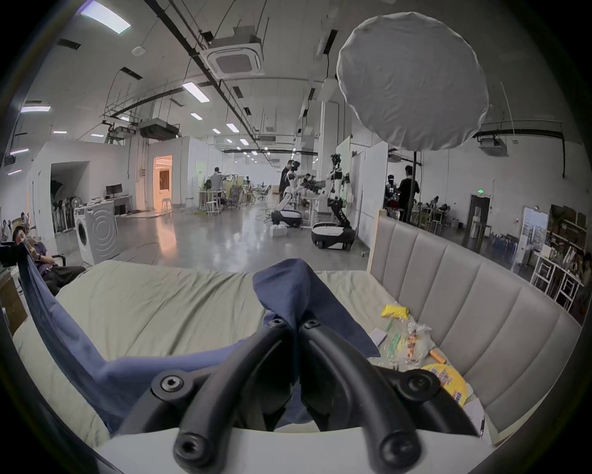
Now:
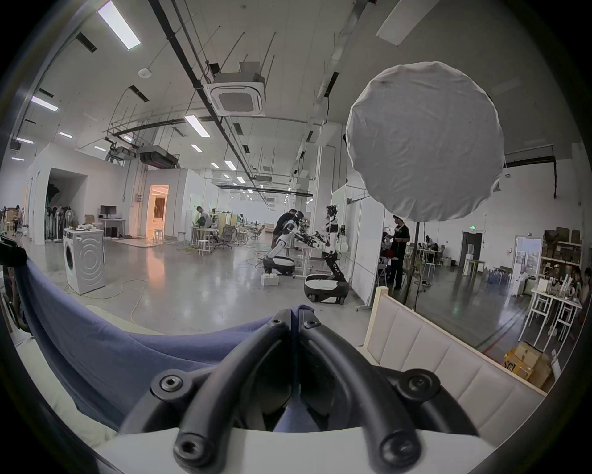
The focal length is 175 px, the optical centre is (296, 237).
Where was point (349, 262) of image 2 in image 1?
[355, 212]
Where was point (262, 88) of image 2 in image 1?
[259, 48]
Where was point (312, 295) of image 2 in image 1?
[319, 242]
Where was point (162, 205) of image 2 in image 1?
[167, 177]
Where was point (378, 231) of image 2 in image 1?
[381, 178]
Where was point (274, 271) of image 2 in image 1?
[282, 223]
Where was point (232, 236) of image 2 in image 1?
[239, 196]
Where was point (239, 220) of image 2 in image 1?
[245, 182]
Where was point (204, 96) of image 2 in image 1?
[201, 62]
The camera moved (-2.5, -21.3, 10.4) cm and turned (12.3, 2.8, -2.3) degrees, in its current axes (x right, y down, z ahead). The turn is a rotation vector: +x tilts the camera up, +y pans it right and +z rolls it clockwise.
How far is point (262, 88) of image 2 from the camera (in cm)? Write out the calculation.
Same point in image 1: (259, 48)
Lens distortion: too large to triangulate
Depth: about 209.0 cm
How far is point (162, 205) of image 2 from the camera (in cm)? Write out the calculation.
Same point in image 1: (167, 177)
Lens distortion: too large to triangulate
Depth: about 577.1 cm
